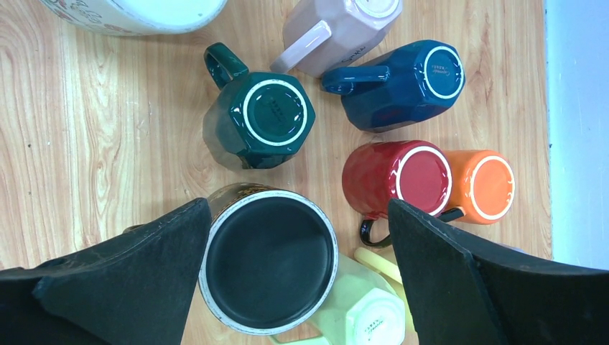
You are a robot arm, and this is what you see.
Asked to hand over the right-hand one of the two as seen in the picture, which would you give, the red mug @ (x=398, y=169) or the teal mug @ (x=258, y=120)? the red mug
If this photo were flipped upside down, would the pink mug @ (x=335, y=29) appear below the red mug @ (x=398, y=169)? yes
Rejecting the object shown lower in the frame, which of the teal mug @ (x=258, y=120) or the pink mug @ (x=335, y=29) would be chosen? the pink mug
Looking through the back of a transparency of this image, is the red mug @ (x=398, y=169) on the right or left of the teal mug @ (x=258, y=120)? left
